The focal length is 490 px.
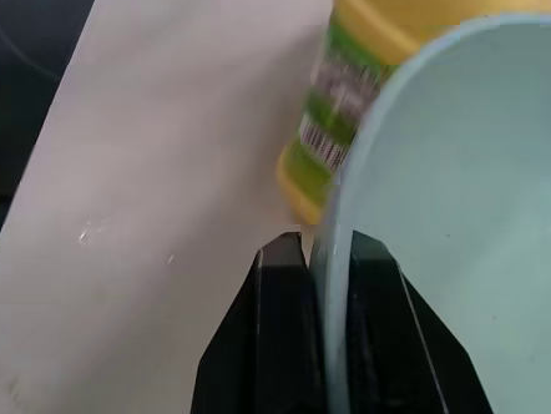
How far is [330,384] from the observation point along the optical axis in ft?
0.213

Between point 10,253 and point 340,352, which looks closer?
point 340,352

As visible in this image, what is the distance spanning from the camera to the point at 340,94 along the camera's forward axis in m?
0.164

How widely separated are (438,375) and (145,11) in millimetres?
289

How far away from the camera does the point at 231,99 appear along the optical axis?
270 millimetres

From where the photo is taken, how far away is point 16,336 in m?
0.201

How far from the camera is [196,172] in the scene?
0.806ft

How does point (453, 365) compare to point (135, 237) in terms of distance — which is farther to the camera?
point (135, 237)

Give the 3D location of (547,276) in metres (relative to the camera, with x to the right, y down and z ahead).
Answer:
(0.079, 0.020, 0.140)

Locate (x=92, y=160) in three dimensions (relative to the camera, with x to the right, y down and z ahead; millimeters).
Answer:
(-89, -23, 242)

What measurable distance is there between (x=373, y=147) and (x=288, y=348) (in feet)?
0.111

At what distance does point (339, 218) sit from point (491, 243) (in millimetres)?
83

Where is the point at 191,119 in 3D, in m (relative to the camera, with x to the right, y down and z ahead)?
(-0.044, -0.046, 0.261)

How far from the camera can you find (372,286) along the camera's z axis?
7.0cm

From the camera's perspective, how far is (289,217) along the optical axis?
24.0cm

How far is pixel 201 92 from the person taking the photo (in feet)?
0.885

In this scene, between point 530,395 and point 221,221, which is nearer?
point 530,395

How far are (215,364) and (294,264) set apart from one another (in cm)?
1.8

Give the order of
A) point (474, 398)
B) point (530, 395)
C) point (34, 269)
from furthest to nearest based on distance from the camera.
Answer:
point (34, 269), point (530, 395), point (474, 398)

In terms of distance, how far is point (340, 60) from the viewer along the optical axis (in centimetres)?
15.5

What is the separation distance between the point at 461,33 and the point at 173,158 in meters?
0.181

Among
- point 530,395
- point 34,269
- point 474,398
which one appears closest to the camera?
point 474,398

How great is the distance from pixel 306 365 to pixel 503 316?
9.6 cm
